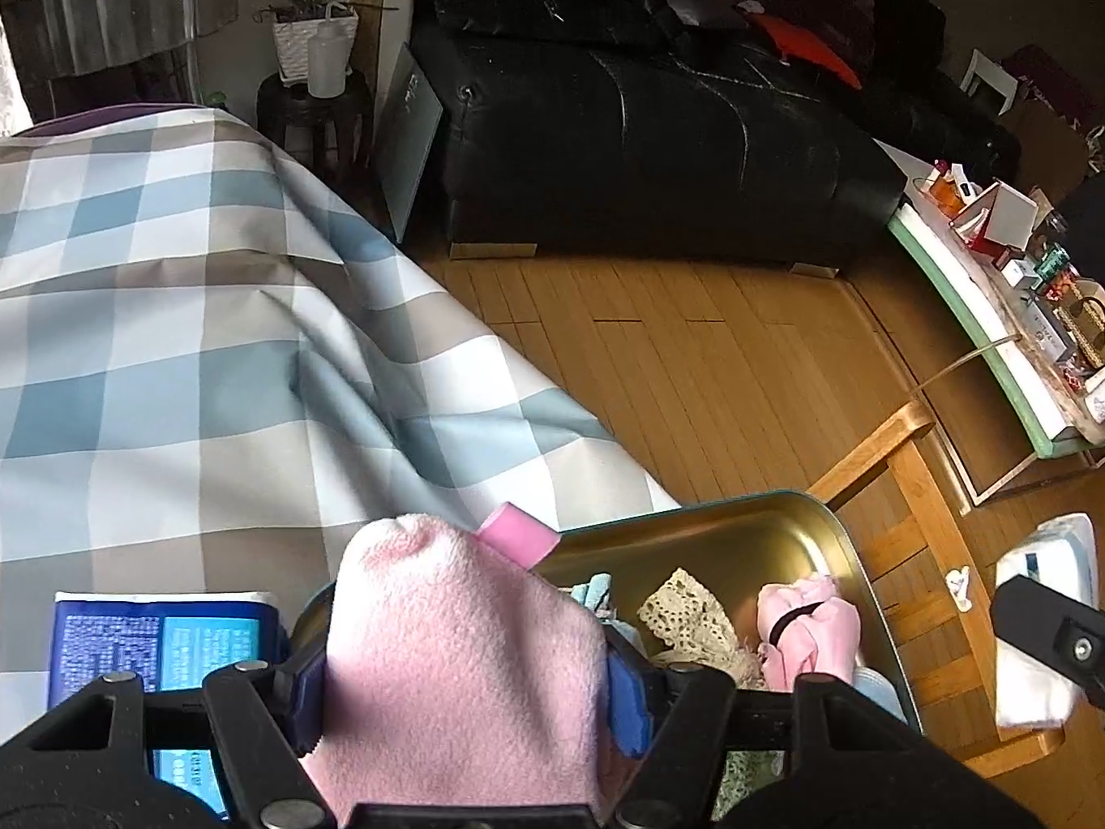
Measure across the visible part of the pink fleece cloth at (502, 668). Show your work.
Real size ≈ 5.7 cm
Edge pixels: (326, 670), (606, 668)
Size in the image = sqrt((606 - 326)^2 + (670 - 668)^2) = 280 px
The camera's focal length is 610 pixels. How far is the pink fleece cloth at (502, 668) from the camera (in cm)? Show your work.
Distance from the camera = focal length * real size / size in the image = 610 * 5.7 / 280 = 12.4 cm
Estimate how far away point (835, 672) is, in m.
0.230
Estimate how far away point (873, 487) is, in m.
0.888
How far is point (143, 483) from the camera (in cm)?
28.5
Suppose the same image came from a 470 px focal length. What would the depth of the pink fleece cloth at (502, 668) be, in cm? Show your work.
Distance from the camera = focal length * real size / size in the image = 470 * 5.7 / 280 = 9.6 cm
